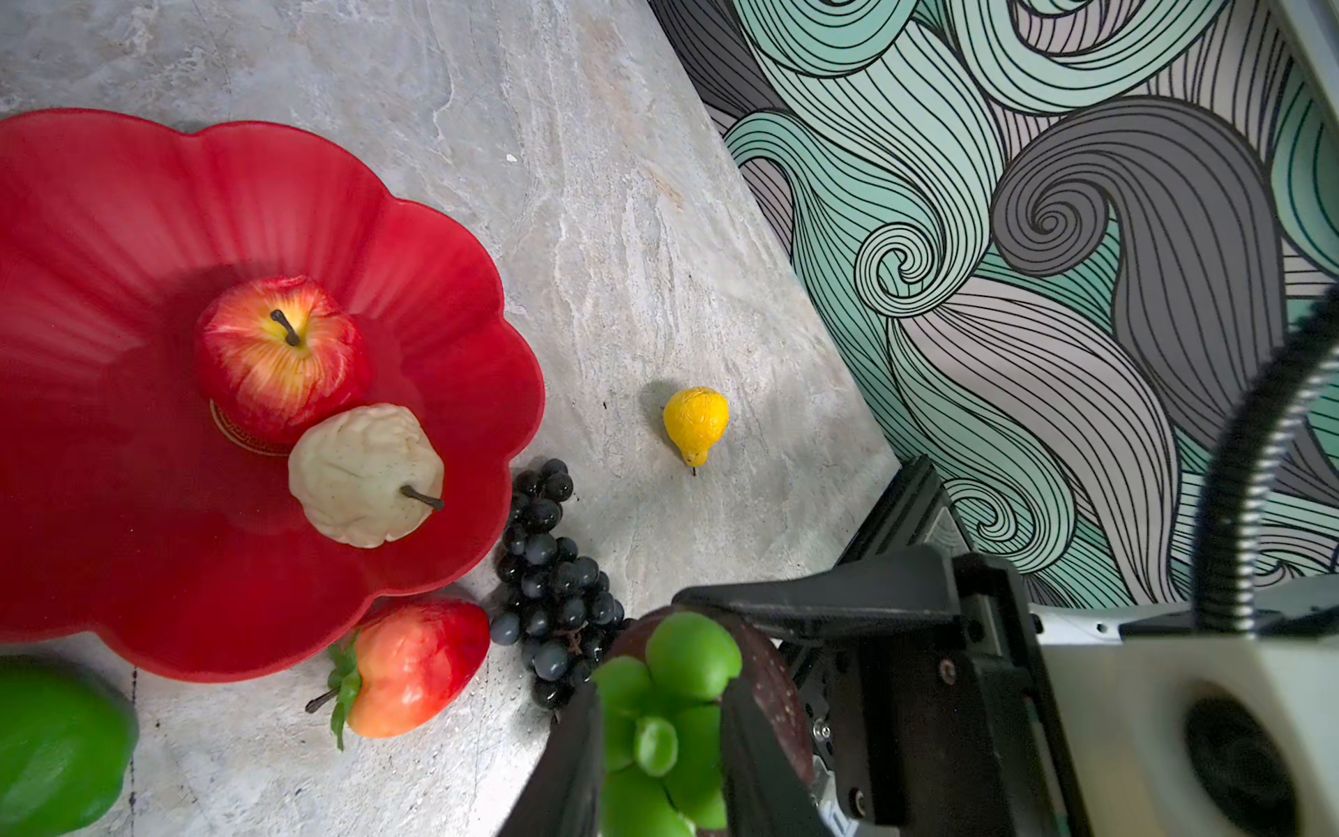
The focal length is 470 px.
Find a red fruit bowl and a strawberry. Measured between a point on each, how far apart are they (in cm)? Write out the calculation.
Red fruit bowl: pixel (109, 508), depth ~ 20.4 cm
Strawberry: pixel (413, 663), depth ~ 21.7 cm
Gap in the image plane ~ 14.4 cm
Depth gap = 21.7 - 20.4 = 1.3 cm
Total distance = sqrt(gap in the image plane**2 + depth gap**2) = sqrt(14.4**2 + 1.3**2) = 14.5 cm
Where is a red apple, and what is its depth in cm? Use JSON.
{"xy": [280, 354], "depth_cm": 20.5}
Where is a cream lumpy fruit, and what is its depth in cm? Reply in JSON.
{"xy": [363, 475], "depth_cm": 20.3}
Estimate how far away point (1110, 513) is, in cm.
54.7
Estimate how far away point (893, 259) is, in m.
0.590
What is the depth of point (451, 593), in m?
0.277
